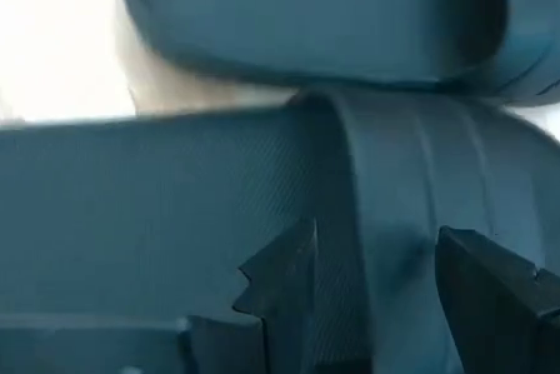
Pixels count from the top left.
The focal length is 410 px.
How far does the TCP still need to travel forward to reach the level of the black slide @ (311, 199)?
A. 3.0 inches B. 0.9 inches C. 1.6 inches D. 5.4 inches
B. 0.9 inches

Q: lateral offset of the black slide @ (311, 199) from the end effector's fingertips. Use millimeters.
left: 18 millimeters

